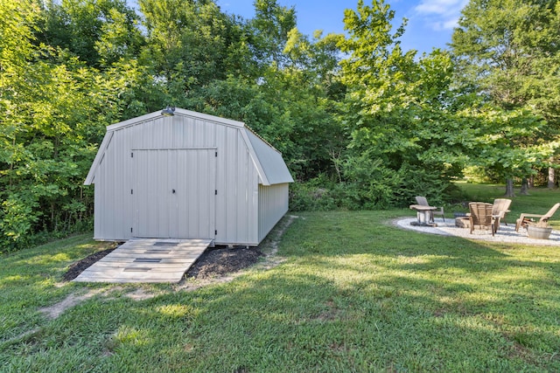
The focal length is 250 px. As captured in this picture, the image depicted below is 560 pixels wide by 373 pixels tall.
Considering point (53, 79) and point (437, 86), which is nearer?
point (53, 79)

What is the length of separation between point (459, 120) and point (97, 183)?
14.0 metres

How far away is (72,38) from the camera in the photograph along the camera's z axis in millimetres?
11117

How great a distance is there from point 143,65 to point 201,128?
819 centimetres

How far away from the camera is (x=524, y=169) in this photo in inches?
444

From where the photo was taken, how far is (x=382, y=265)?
13.5ft

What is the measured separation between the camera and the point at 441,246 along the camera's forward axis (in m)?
5.13

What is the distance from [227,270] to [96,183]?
12.0ft

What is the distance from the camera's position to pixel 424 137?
37.8 ft

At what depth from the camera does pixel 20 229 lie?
504 cm

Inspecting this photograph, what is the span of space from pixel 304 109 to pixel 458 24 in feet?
37.4

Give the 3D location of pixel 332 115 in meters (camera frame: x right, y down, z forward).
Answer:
(2.95, -3.95, 13.70)

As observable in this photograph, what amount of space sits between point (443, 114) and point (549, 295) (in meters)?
11.0

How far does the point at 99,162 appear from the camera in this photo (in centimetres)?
518

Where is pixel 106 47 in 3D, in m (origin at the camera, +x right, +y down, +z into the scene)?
(-7.63, -6.11, 10.80)

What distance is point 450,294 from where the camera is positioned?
9.96 ft

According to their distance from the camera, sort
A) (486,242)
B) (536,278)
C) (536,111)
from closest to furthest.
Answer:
(536,278) → (486,242) → (536,111)

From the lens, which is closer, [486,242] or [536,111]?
[486,242]

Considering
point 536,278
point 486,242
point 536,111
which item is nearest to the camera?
point 536,278

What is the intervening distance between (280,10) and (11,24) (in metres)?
17.2

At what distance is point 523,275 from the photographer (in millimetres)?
3615

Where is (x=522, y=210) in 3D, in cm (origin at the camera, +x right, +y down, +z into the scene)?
(1004, 98, 1016)

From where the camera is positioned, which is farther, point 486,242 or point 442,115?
point 442,115
